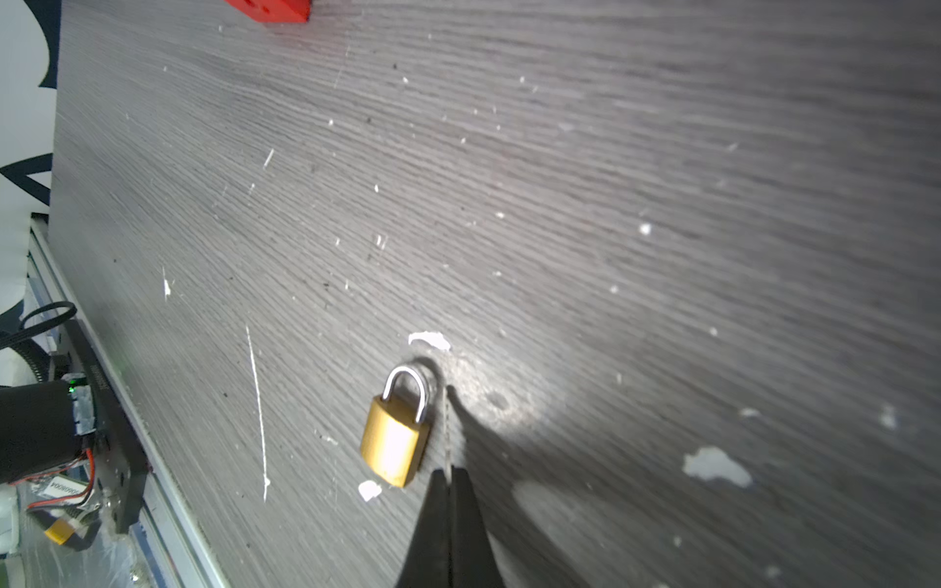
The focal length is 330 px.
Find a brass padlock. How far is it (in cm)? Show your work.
Location: (397, 427)
Edges: (367, 417), (428, 432)
Span in the image = sqrt((428 - 367)^2 + (432 - 417)^2) = 63 px
True span: about 2.1 cm
Distance from the camera = focal length * true span / span in the image = 330 * 2.1 / 63 = 11.0 cm
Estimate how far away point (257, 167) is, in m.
0.155
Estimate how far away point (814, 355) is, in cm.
6.2
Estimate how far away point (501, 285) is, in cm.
9.4
